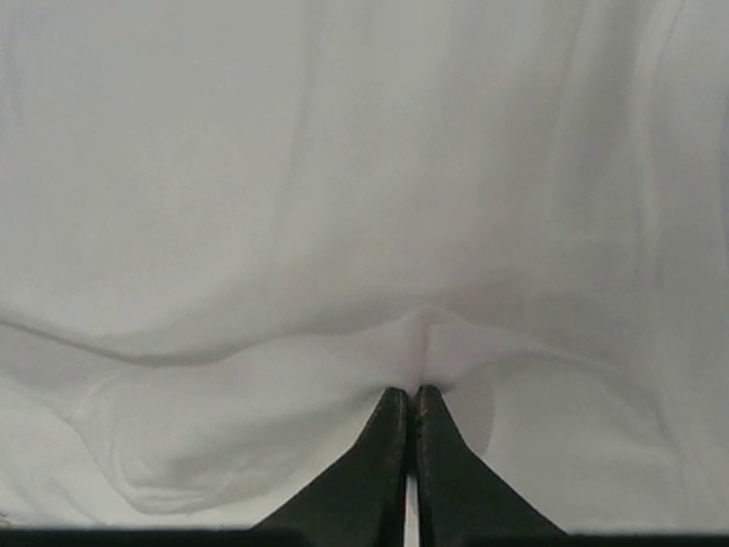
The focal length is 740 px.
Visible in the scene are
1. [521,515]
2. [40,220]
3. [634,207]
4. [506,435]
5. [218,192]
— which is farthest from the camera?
[40,220]

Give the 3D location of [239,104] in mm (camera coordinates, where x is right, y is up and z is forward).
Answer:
(-41, 56, 253)

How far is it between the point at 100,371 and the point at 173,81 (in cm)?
11.7

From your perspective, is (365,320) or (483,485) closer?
(483,485)

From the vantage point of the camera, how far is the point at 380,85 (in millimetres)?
234

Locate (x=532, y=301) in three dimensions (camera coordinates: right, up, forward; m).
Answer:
(0.053, -0.009, 0.230)

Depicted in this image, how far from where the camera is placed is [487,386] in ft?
0.786

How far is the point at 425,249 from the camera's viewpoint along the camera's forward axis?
0.785ft

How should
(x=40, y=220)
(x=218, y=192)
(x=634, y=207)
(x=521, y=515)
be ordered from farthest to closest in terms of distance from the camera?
1. (x=40, y=220)
2. (x=218, y=192)
3. (x=634, y=207)
4. (x=521, y=515)

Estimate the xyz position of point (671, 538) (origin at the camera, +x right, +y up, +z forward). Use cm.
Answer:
(1.4, -1.2, 3.3)

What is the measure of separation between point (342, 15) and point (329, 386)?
12.1 centimetres

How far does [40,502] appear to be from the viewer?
1.038ft

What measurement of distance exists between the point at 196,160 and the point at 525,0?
0.401ft

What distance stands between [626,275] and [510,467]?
0.246 ft

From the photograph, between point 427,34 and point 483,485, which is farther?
point 427,34

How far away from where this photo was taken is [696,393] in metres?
0.216

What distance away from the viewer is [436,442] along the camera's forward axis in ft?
0.355

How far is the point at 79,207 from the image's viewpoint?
0.934 feet

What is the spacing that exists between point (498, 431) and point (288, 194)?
10.6 centimetres

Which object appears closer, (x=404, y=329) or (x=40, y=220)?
(x=404, y=329)

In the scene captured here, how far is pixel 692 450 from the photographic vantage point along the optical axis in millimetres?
219

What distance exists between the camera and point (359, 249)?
247 mm

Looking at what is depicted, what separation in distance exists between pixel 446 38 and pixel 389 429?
145mm
